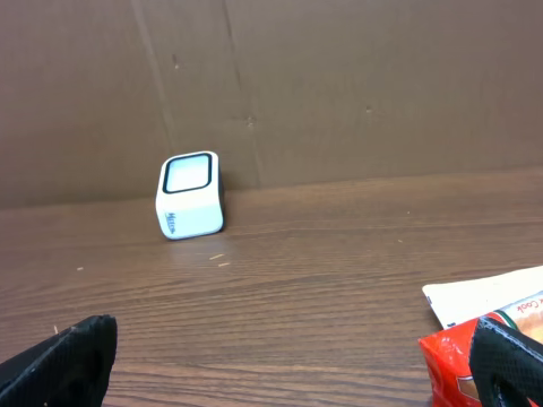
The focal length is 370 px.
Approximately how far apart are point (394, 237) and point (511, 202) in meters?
0.181

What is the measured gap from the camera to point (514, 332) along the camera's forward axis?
0.078m

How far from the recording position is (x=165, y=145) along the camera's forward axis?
0.670 meters

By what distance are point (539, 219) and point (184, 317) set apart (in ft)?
1.433

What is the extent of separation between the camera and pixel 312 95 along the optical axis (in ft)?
1.919

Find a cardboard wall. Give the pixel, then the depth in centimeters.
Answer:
[385, 78], 55.4 centimeters

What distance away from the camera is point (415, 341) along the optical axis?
30.7 centimetres

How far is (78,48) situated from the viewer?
62.1 cm

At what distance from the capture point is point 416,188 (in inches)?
22.29

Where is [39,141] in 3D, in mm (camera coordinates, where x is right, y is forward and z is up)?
(-441, 716, 117)

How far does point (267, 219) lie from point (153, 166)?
272 mm

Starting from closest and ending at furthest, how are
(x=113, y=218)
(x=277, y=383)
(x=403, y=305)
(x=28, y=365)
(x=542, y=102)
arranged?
(x=28, y=365)
(x=277, y=383)
(x=403, y=305)
(x=542, y=102)
(x=113, y=218)

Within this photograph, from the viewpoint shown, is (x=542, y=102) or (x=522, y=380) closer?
(x=522, y=380)

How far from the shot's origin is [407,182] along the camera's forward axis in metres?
0.588

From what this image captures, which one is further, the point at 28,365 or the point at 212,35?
the point at 212,35

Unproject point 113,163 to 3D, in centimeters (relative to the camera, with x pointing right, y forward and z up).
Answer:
(-29.7, 70.7, 7.6)

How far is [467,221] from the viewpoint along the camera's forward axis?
0.460 m

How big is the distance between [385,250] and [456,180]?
0.228m
